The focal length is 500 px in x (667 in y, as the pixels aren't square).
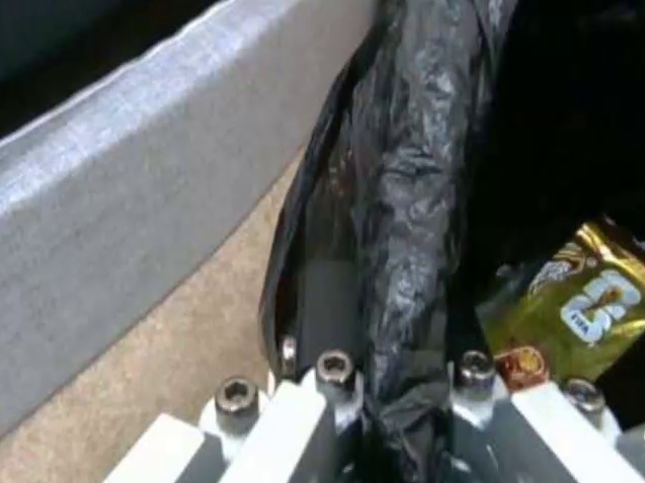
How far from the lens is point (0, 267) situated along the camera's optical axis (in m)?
0.351

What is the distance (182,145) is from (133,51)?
0.070 meters

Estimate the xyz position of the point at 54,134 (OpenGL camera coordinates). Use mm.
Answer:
(-196, 59, -362)

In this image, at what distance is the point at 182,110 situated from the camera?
42.0 cm

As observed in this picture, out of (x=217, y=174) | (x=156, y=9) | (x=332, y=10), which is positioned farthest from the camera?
(x=332, y=10)

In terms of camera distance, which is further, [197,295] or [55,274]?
[197,295]

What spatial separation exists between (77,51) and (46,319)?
6.46 inches

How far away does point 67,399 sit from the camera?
456 millimetres

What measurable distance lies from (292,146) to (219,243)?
12.5cm

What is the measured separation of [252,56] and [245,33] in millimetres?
16

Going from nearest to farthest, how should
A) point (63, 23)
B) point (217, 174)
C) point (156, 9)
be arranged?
point (63, 23), point (156, 9), point (217, 174)

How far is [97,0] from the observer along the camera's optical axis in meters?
0.364

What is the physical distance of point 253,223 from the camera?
1.892 ft

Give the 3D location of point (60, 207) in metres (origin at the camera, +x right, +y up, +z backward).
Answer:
(-0.193, 0.019, -0.366)

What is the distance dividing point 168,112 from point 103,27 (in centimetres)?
6.6

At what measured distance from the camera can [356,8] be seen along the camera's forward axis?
0.635 metres

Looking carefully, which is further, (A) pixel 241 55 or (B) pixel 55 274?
(A) pixel 241 55

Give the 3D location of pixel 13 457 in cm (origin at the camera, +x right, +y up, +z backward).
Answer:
(-26.8, -14.1, -42.7)

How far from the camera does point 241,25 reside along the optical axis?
0.461 meters

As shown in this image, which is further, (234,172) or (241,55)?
(234,172)

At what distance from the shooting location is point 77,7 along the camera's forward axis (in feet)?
1.165

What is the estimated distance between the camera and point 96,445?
0.439 meters

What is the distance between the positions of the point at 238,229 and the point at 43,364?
22.2cm
